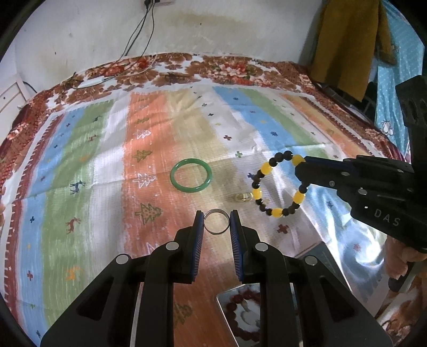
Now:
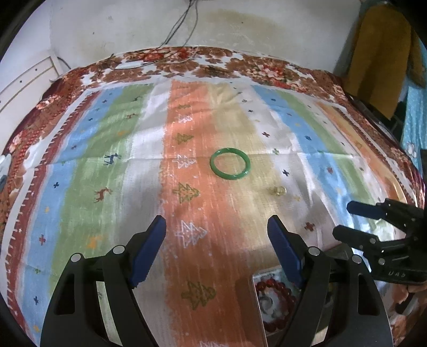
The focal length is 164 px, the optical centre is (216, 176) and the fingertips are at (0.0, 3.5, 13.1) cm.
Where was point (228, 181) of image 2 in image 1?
[190, 194]
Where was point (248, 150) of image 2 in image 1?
[209, 158]
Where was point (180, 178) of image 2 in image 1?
[141, 198]
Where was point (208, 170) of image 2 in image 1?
[169, 186]
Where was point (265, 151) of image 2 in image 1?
[227, 156]
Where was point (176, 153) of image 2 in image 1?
[136, 172]
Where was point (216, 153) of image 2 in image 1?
[176, 166]
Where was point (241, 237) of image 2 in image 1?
[208, 251]
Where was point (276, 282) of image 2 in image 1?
[253, 293]
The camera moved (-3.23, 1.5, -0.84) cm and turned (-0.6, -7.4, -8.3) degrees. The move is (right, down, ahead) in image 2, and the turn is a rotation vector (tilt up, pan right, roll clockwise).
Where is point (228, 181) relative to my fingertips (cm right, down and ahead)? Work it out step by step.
Match in image 1: (190, 194)
Lens distortion: small
With the camera's turn undone = (190, 194) rotated by (0.6, 7.4, 8.3) degrees = (209, 190)
Shift in x = 209 − 228 = -19 px
Pixels from centre = 209 − 216 = -7 px
Depth = (focal length × move right − pixels from centre × move ahead) ÷ shift = (164 × (-3.23) − (-7) × (-0.84)) ÷ (-19) = (-529.72 − 5.88) ÷ (-19) = -535.6 ÷ (-19) = 28.2 cm
Right of the camera = (x − centre x) × depth ÷ focal length = (228 − 216) × 28.2 ÷ 164 = 2.1 cm
Down from the camera = (y − centre y) × depth ÷ focal length = (181 − 176) × 28.2 ÷ 164 = 0.9 cm
From the fingertips = (right, down, depth) − fingertips = (2.1, 0.9, 28.2) − (0.0, 3.5, 13.1) = (2.1, -2.6, 15.1) cm
Would the fingertips close on that exact spot? no
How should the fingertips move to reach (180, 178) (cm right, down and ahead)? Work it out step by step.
Match in image 1: (141, 198)
Lens distortion: too large to triangulate
Depth by eye ≈ 26.8 cm
Right of the camera = (x − centre x) × depth ÷ focal length = (180 − 216) × 26.8 ÷ 164 = -5.9 cm
Down from the camera = (y − centre y) × depth ÷ focal length = (178 − 176) × 26.8 ÷ 164 = 0.3 cm
From the fingertips = (right, down, depth) − fingertips = (-5.9, 0.3, 26.8) − (0.0, 3.5, 13.1) = (-5.9, -3.2, 13.7) cm
Would the fingertips close on that exact spot? no
